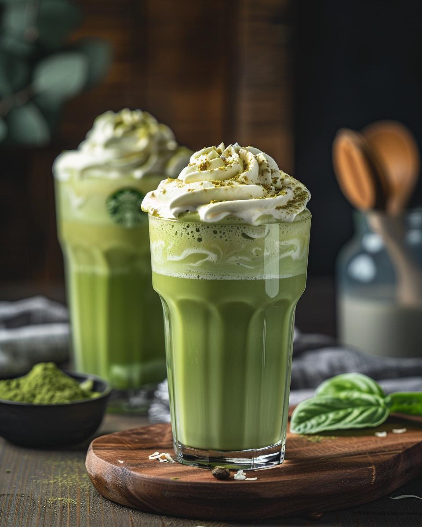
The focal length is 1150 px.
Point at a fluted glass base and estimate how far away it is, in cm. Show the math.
Location: (230, 456)
Edge pixels: (176, 456), (283, 458)
Size in the image = √((283 − 176)² + (458 − 456)²) = 107 px
Actual size ≈ 5.8 cm
Distance from the camera = focal length × actual size ÷ size in the image = 1150 × 5.8 ÷ 107 = 62.3 cm
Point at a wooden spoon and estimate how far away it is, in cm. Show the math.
Location: (358, 171)
Edge pixels: (340, 130), (375, 209)
Size in the image = √((375 − 340)² + (209 − 130)²) = 86 px
Actual size ≈ 7.8 cm
Distance from the camera = focal length × actual size ÷ size in the image = 1150 × 7.8 ÷ 86 = 104.3 cm
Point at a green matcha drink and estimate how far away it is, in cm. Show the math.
Location: (229, 302)
Edge pixels: (229, 147), (229, 463)
Size in the image = 463 − 147 = 316 px
Actual size ≈ 17.1 cm
Distance from the camera = focal length × actual size ÷ size in the image = 1150 × 17.1 ÷ 316 = 62.2 cm
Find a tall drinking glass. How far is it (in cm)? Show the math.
Location: (115, 250)
Edge pixels: (110, 111), (115, 409)
Size in the image = √((115 − 110)² + (409 − 111)²) = 298 px
Actual size ≈ 20.7 cm
Distance from the camera = focal length × actual size ÷ size in the image = 1150 × 20.7 ÷ 298 = 79.9 cm
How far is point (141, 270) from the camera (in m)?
0.800
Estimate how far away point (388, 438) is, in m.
0.671
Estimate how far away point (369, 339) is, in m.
1.034
